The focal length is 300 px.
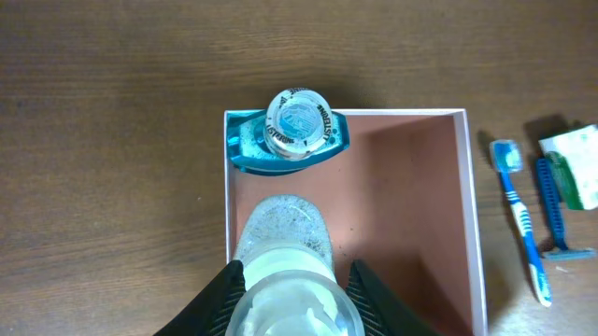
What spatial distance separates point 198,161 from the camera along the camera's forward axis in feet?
0.993

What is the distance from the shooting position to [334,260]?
1.018 feet

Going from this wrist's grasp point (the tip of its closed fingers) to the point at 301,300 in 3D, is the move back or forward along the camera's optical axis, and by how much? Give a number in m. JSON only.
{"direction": "back", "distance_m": 0.018}

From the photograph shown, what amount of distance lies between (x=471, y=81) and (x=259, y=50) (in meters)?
0.247

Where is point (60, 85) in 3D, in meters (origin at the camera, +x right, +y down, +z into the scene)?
(-0.234, -0.081, 0.293)

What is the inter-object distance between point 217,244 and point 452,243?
0.715 ft

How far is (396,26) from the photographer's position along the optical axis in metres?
0.347

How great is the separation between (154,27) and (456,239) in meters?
0.355

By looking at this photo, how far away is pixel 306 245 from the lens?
130 mm

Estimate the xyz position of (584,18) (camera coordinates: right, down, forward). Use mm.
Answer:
(360, -191, 381)

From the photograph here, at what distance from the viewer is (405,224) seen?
1.056ft

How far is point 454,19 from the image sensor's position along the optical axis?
0.358 m

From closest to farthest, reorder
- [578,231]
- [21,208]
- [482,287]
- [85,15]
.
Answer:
[482,287] < [21,208] < [85,15] < [578,231]

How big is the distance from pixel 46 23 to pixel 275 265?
35.4 cm

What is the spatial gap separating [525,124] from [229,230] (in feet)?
1.182

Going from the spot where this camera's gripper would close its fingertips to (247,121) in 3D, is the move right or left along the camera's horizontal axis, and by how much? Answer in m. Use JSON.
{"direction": "left", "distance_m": 0.030}

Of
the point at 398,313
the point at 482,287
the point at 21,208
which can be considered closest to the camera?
the point at 398,313

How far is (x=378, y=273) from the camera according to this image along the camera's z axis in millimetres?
314

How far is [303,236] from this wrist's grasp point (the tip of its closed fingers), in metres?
0.041

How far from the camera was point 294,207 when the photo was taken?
0.145 m

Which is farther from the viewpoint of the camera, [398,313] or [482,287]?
[482,287]

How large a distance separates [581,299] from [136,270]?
0.482 m

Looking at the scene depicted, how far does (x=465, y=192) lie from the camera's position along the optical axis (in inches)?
9.54

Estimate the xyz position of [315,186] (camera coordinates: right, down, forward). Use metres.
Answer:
(0.016, 0.018, 0.316)

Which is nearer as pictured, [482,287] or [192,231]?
[482,287]

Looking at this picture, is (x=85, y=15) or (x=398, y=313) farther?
(x=85, y=15)

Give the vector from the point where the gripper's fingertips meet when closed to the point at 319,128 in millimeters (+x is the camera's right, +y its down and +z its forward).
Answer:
(10, -52, 45)
